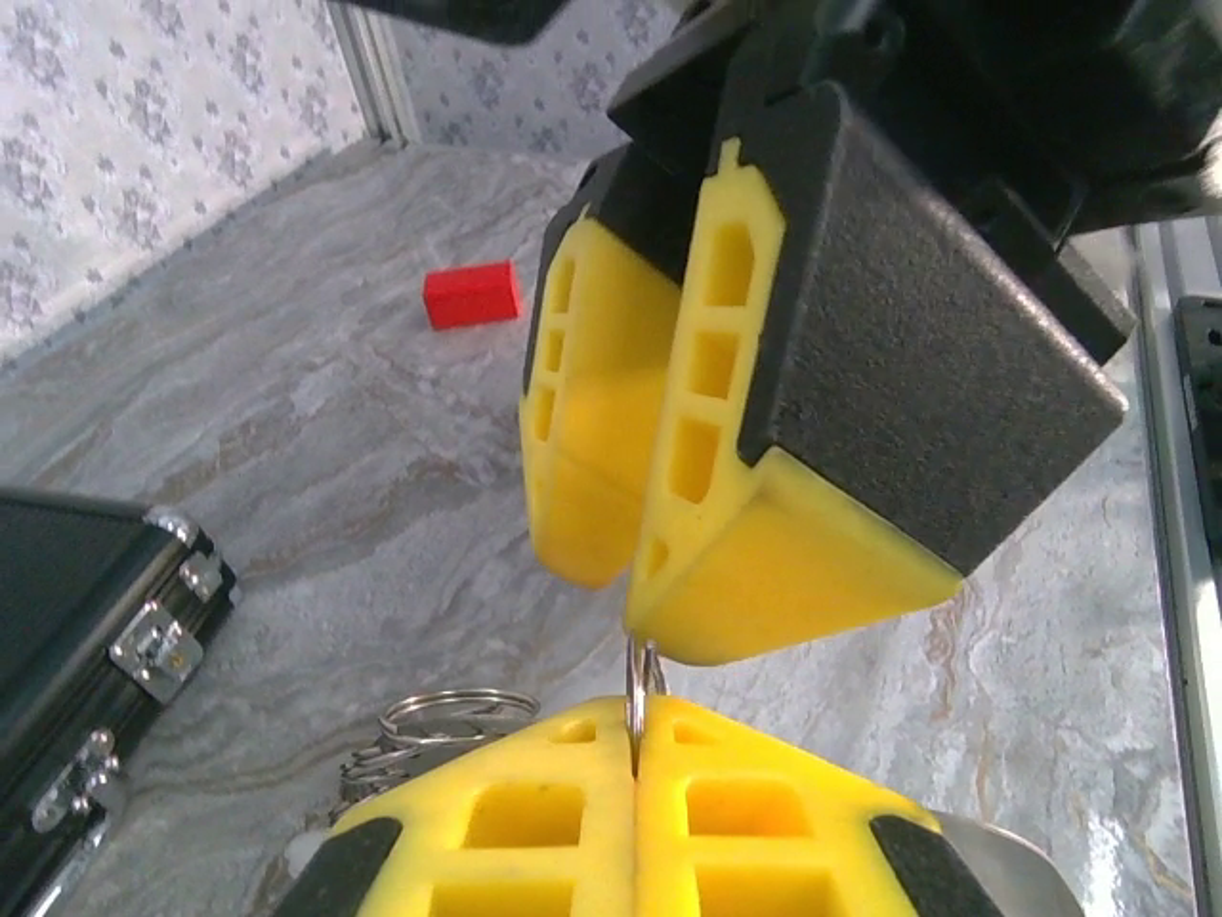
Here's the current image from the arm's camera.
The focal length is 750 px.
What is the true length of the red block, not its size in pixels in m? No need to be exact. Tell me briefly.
Best guess, 0.06 m.
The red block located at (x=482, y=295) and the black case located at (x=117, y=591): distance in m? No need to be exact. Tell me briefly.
About 0.28 m.
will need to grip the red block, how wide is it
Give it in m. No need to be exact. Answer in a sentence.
My estimate is 0.04 m.
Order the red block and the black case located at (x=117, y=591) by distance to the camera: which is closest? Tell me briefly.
Going with the black case.
